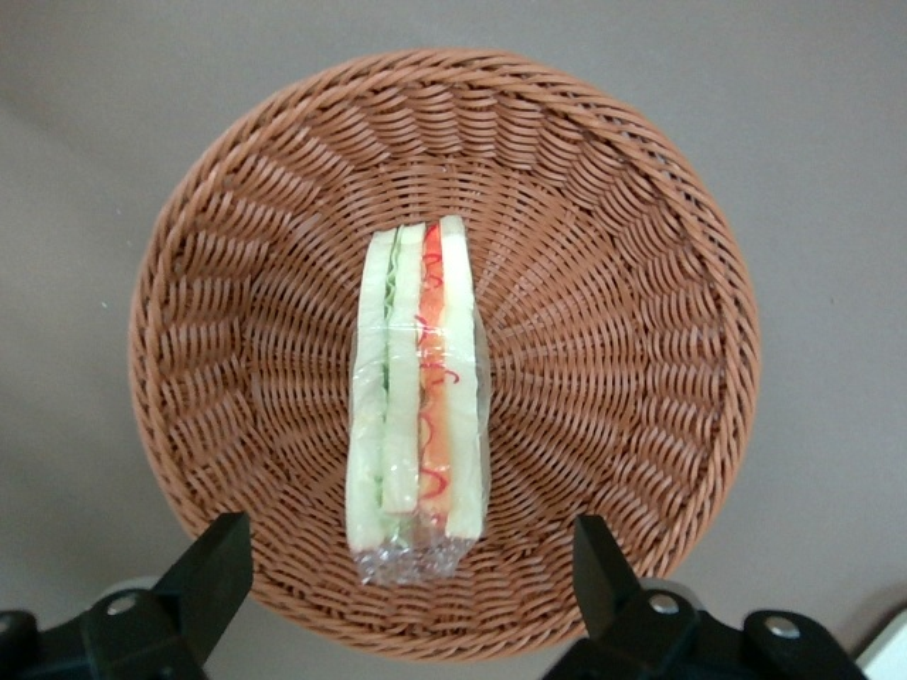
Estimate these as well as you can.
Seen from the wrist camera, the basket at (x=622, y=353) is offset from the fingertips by 100 millimetres to the right.
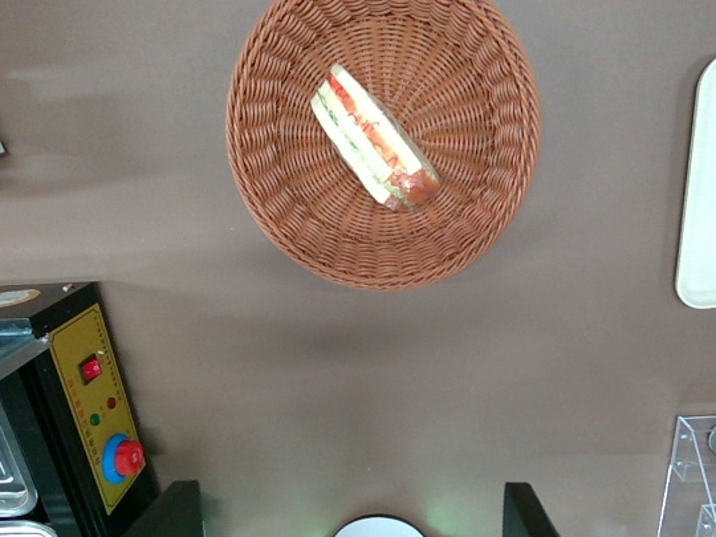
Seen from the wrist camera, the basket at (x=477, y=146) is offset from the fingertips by 98 millimetres to the right.
